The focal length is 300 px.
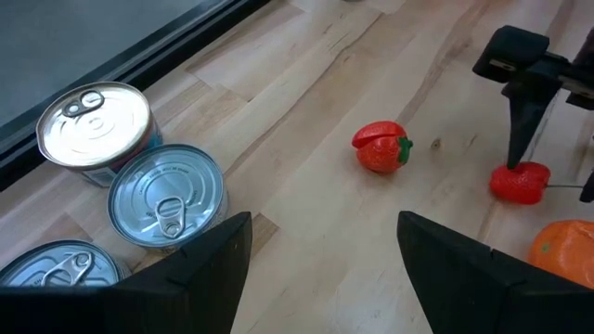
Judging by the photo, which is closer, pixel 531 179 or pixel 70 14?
pixel 531 179

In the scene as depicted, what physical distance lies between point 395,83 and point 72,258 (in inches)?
13.21

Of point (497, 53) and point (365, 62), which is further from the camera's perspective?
point (365, 62)

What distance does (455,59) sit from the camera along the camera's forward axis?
14.29 inches

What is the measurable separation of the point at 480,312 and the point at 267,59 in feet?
1.088

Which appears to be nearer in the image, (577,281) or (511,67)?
(577,281)

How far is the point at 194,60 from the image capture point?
1.113ft

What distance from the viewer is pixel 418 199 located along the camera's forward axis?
10.63 inches

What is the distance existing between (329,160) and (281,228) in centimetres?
8.1

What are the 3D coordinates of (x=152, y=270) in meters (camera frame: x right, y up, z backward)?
(-0.031, -0.021, -0.064)

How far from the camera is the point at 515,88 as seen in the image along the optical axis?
0.259 m

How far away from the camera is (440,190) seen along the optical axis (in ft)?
0.904

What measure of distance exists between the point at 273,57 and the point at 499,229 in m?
0.289

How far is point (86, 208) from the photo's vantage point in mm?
251

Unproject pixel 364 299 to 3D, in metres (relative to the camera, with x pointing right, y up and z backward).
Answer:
(0.049, -0.098, -0.227)

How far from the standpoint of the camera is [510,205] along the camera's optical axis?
272 mm

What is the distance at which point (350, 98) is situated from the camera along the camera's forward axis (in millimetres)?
324
